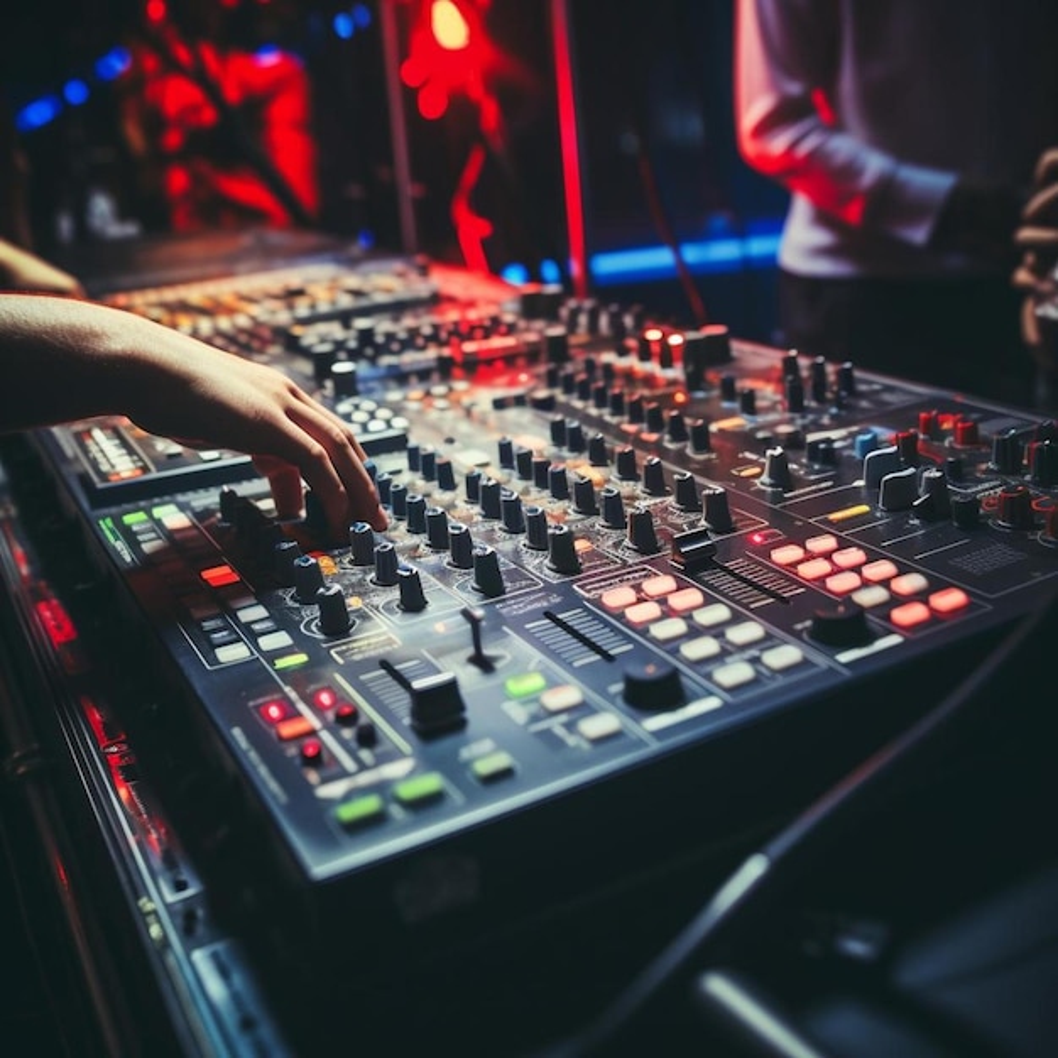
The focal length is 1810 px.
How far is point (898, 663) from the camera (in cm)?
84.9
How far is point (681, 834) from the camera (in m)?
0.817
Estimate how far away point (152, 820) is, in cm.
87.9
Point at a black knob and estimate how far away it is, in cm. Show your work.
Position in the image: (653, 685)
Opposite edges: (624, 676), (683, 693)
Size in pixels = sqrt((683 - 624)^2 + (693 - 676)^2) = 61 px
Actual size: about 2.8 cm
Distance from the camera = focal length * actual size / size in pixels = 1810 * 2.8 / 61 = 83.1 cm
